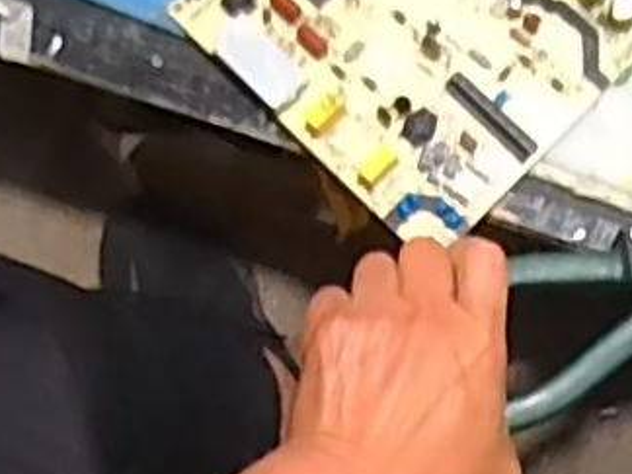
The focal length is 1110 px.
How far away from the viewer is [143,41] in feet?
1.831

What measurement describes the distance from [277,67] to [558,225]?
151mm

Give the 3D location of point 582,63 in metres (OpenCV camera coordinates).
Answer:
(0.124, -0.081, 0.507)

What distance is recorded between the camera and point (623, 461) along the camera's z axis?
743 mm

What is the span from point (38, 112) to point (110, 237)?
115 millimetres

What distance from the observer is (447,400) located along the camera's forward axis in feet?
1.424

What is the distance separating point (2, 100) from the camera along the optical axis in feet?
2.862

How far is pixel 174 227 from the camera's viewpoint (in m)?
0.814

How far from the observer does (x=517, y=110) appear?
1.668ft

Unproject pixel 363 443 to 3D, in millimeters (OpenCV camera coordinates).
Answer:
(19, 79, 428)

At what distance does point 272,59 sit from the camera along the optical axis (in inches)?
20.89

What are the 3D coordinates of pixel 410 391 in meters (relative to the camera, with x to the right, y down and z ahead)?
(0.038, 0.060, 0.434)

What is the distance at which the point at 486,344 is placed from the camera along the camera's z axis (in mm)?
441

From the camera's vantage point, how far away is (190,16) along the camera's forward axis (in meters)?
0.550

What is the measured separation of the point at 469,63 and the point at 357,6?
0.200ft
